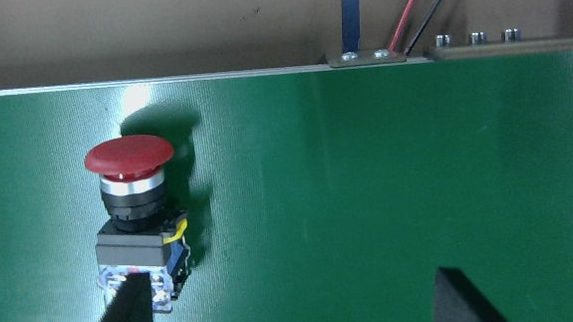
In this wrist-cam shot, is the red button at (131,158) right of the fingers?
no
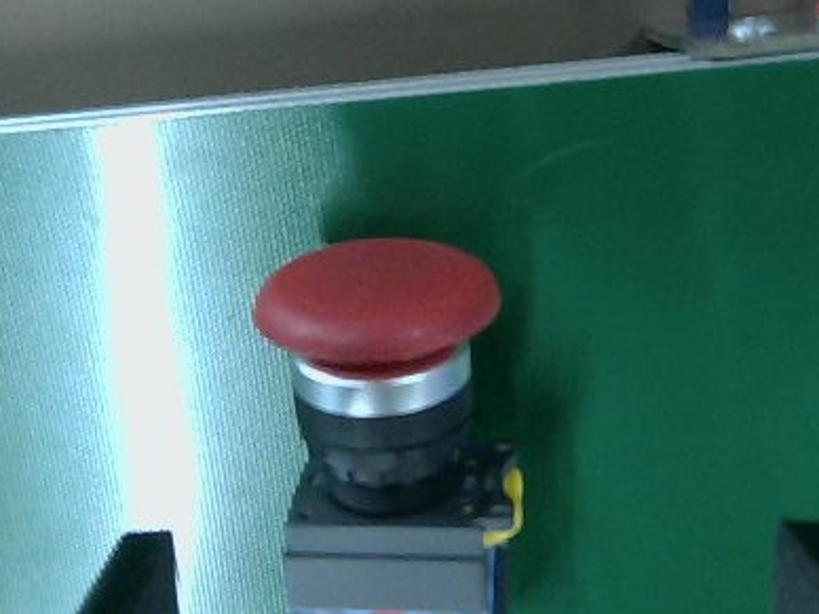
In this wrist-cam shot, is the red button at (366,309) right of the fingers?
no
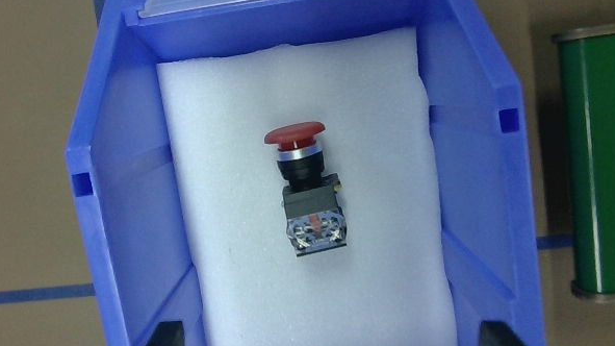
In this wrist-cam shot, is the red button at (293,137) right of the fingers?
no
